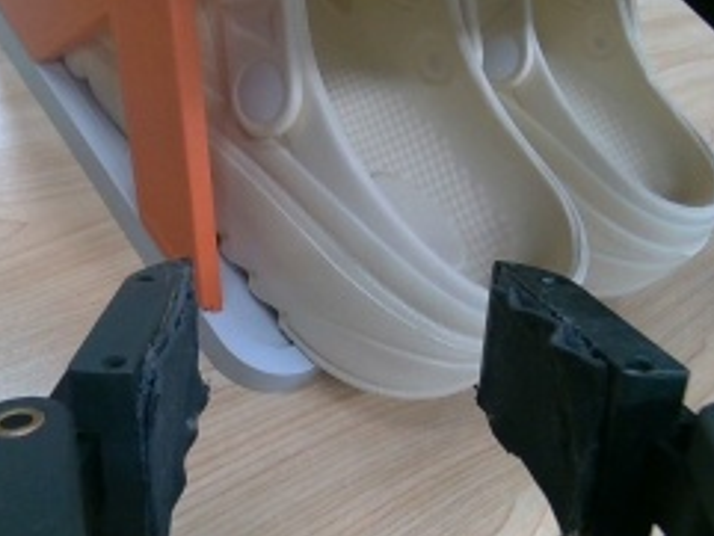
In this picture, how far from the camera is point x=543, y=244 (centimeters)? 20.2
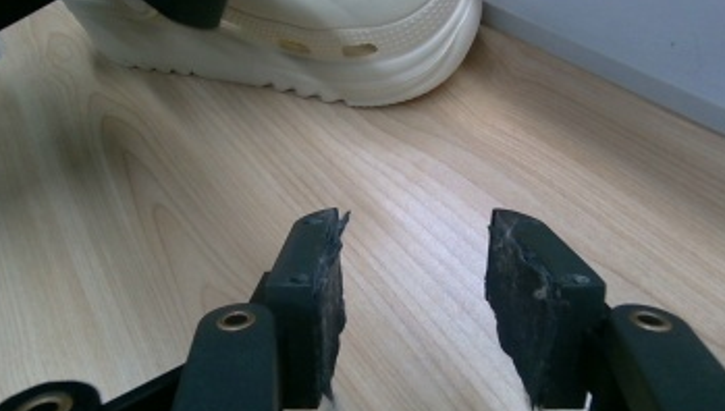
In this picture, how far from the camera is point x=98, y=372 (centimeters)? 18.5
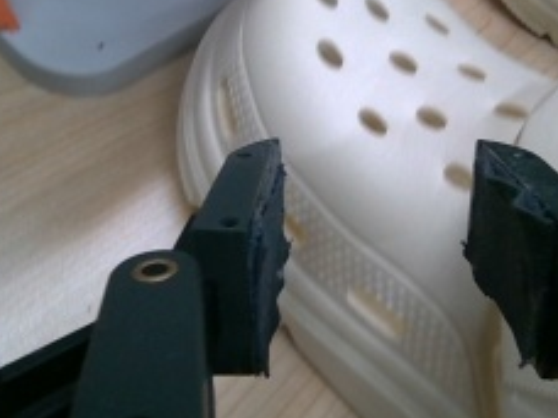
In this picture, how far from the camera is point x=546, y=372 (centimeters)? 7.9
